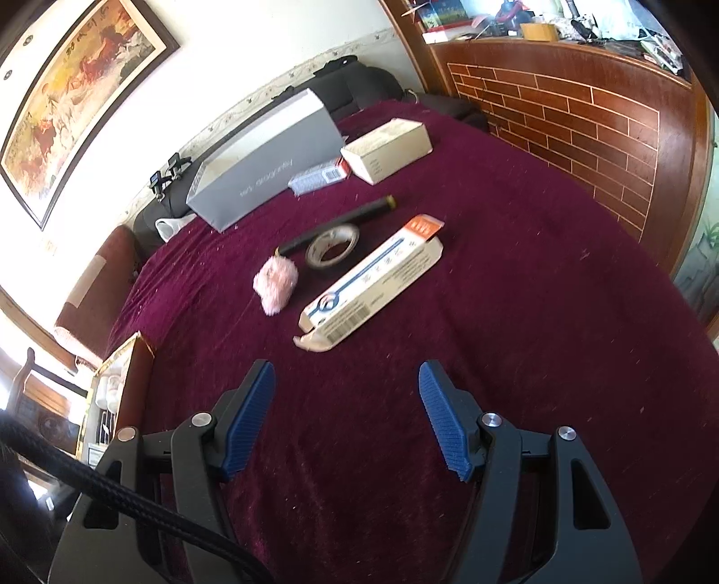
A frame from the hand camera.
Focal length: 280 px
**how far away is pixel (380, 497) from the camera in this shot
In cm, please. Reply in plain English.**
Approximately 12.6 centimeters.

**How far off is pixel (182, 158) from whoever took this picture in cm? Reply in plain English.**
It's roughly 138.0 centimeters from the lens.

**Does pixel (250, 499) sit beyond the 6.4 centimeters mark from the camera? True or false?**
true

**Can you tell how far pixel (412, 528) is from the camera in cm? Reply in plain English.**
Close to 10.7 centimeters.

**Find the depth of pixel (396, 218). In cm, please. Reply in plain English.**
Close to 26.8 centimeters.

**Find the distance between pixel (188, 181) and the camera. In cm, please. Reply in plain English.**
Close to 132.1 centimeters.

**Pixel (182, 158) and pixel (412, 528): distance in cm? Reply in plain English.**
It comes to 194.2 centimeters.

